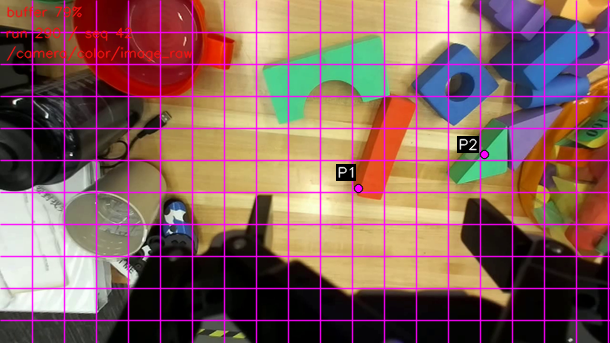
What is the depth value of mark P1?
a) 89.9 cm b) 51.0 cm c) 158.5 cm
b

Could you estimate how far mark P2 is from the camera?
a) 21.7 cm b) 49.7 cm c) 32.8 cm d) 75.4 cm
b

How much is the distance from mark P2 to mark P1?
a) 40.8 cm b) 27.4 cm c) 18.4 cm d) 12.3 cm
c

